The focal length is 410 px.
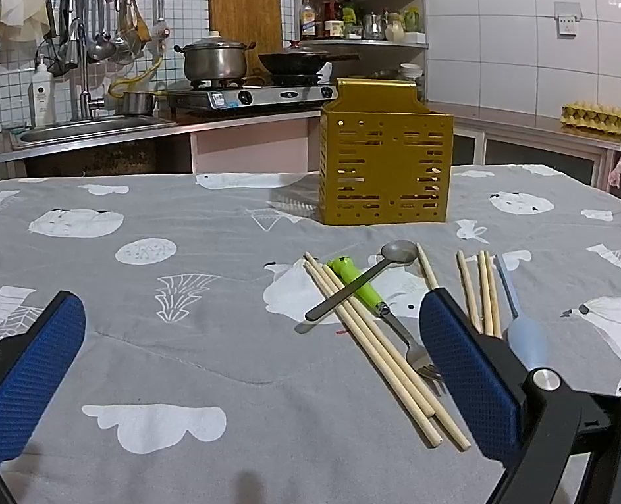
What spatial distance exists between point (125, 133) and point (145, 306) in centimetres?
90.3

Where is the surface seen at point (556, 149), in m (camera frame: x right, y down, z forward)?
(0.875, -0.308, 1.205)

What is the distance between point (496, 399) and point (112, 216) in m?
0.471

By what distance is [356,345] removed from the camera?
27.1 cm

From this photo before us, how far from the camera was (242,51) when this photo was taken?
1.393 meters

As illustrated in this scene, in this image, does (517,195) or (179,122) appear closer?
(517,195)

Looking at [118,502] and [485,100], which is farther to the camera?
[485,100]

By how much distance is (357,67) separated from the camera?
220.2 centimetres

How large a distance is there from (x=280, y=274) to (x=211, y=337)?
0.105 meters

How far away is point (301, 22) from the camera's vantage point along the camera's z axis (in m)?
1.955

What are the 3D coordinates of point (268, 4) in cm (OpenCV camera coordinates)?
(-18.4, -124.0, 178.0)

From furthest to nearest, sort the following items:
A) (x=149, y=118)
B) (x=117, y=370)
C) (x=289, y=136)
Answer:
(x=289, y=136), (x=149, y=118), (x=117, y=370)

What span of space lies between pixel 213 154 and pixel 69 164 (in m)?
0.474

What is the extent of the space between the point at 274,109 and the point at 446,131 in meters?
1.124

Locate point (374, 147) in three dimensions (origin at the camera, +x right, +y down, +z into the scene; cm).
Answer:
(7.2, -11.2, 43.5)

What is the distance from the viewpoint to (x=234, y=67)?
4.554 feet

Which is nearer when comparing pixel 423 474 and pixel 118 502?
pixel 118 502

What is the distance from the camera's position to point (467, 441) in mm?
190

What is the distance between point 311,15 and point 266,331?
211.6 centimetres

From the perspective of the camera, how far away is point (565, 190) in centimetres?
59.9

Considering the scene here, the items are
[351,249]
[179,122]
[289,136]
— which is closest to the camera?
[351,249]

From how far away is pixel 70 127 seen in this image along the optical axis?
3.940 feet

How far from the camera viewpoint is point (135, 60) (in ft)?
4.682
